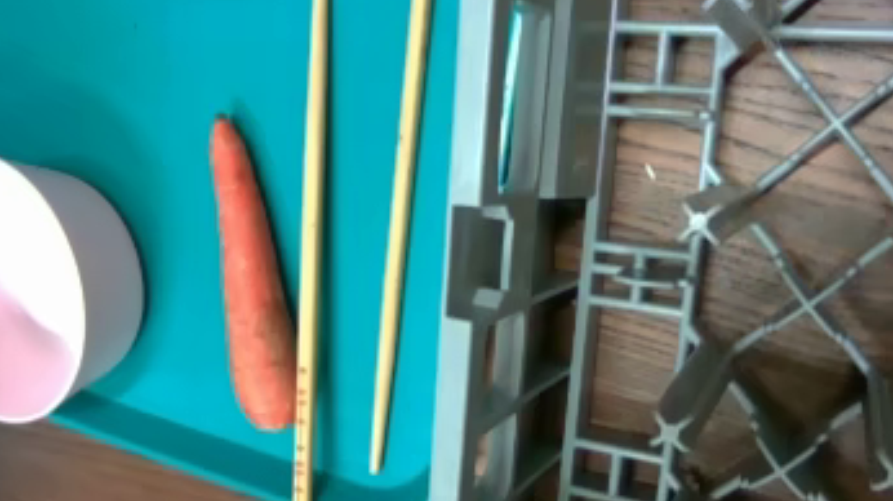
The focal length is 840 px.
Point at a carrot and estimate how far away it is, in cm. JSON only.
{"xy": [254, 298], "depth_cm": 33.9}
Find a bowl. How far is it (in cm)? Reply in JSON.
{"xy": [19, 272], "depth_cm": 40.6}
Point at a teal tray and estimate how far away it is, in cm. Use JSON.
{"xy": [94, 55], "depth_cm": 37.3}
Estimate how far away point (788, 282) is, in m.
0.262
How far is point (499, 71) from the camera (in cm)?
20.4
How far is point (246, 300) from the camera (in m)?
0.339
